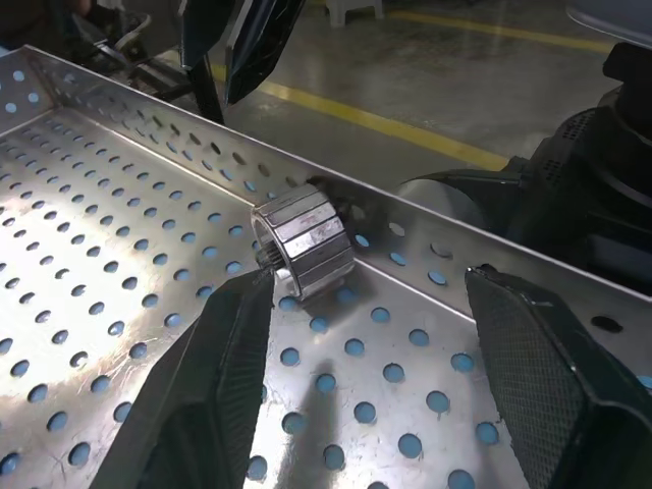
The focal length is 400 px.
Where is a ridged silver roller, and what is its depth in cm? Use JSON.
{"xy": [304, 241], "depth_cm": 12.9}
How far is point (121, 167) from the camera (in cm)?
22.0
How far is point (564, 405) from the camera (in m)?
0.06
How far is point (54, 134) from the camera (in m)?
0.25
